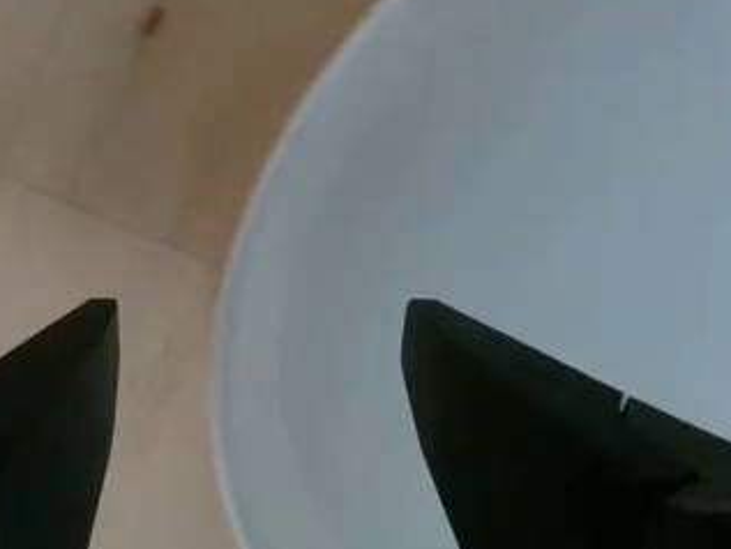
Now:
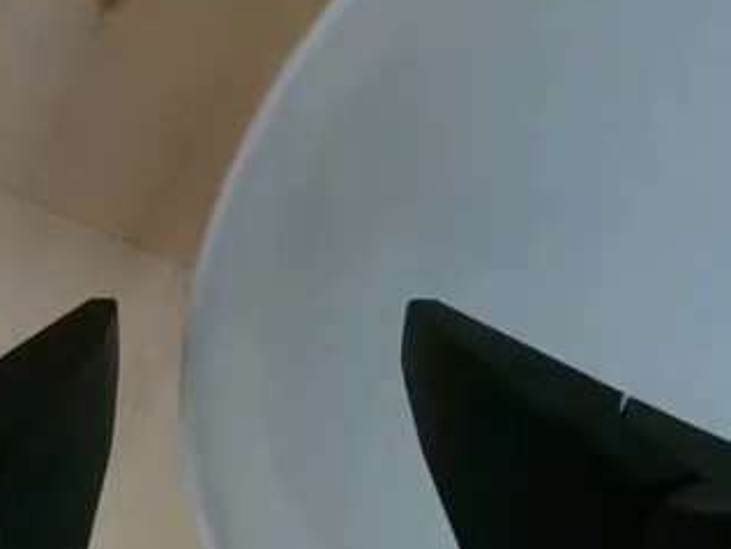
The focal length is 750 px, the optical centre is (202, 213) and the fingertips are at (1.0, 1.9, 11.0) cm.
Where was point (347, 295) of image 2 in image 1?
[358, 295]
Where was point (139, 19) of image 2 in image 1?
[175, 45]
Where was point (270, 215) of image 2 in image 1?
[292, 222]
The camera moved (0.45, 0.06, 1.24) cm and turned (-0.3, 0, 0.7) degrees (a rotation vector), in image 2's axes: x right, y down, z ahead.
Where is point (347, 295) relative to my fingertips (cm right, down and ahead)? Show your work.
Same point in image 1: (358, 295)
Lens distortion: small
With the camera's turn undone = (358, 295) rotated by (0.3, 0, -0.7) degrees = (359, 289)
Shift in x = 359 - 347 = 12 px
Pixels from centre = 359 - 202 = 157 px
Depth = (focal length * move right - pixels from centre * move ahead) / shift = (750 * 0.45 - 157 * 1.24) / 12 = (337.5 - 194.68) / 12 = 142.82 / 12 = 11.9 cm
Right of the camera = (x - centre x) * depth / focal length = (347 - 202) * 11.9 / 750 = 2.3 cm
Down from the camera = (y - centre y) * depth / focal length = (295 - 213) * 11.9 / 750 = 1.3 cm
From the fingertips = (right, down, depth) - fingertips = (2.3, 1.3, 11.9) - (1.0, 1.9, 11.0) = (1.3, -0.6, 0.9) cm
If I closed now, would that point be between the fingertips? maybe
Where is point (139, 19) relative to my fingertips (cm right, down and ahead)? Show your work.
Same point in image 1: (175, 45)
Lens distortion: small
With the camera's turn undone = (175, 45) rotated by (0.3, 0, -0.7) degrees = (173, 41)
Shift in x = 173 - 139 = 34 px
Pixels from centre = 173 - 202 = -29 px
Depth = (focal length * move right - pixels from centre * move ahead) / shift = (750 * 0.45 - (-29) * 1.24) / 34 = (337.5 - (-35.96)) / 34 = 373.46 / 34 = 11.0 cm
Right of the camera = (x - centre x) * depth / focal length = (139 - 202) * 11.0 / 750 = -0.9 cm
Down from the camera = (y - centre y) * depth / focal length = (19 - 213) * 11.0 / 750 = -2.8 cm
From the fingertips = (right, down, depth) - fingertips = (-0.9, -2.8, 11.0) - (1.0, 1.9, 11.0) = (-1.9, -4.7, 0.0) cm
If I closed now, would that point be between the fingertips? no
